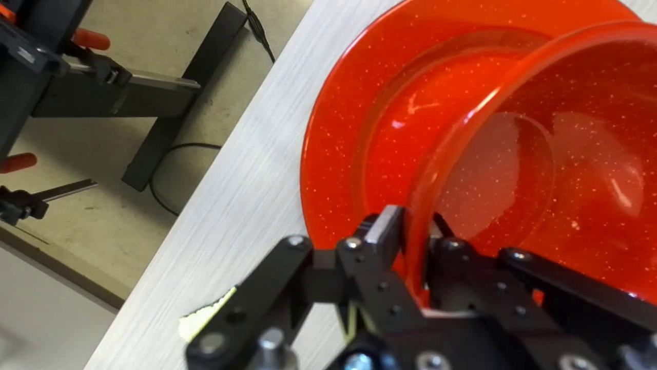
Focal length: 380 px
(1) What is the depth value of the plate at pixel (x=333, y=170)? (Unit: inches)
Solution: 10.1 in.
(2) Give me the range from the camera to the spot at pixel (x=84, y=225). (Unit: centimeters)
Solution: 126.7 cm.
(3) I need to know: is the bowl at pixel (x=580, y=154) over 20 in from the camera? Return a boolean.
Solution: False
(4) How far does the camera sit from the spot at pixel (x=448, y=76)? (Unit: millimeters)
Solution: 257 mm.
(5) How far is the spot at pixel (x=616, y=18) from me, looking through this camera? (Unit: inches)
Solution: 9.4 in.
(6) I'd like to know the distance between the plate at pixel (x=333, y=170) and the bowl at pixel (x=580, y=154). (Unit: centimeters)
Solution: 14.6 cm.
